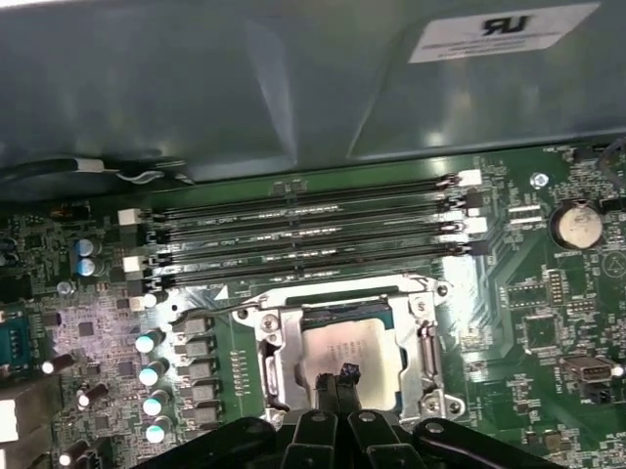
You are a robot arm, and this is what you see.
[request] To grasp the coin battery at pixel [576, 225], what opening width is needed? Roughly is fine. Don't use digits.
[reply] one inch
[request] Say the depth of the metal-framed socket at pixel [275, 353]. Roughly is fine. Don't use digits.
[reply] seven inches
